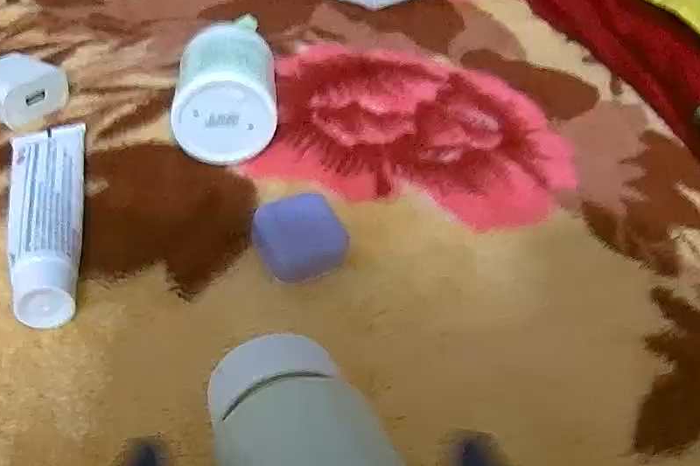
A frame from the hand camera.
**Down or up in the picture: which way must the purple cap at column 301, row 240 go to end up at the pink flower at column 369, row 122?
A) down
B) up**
B

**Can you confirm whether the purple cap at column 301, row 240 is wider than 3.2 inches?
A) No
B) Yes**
A

